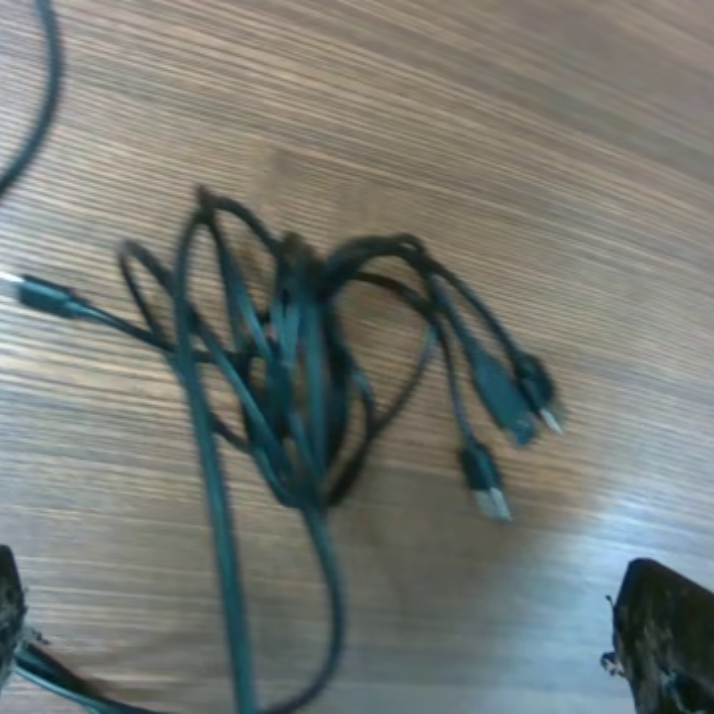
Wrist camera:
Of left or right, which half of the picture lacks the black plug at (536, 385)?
Left.
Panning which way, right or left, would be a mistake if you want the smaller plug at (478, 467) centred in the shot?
Left.
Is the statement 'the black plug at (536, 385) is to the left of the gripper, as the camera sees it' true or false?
False.
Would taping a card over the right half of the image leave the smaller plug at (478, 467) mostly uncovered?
No.
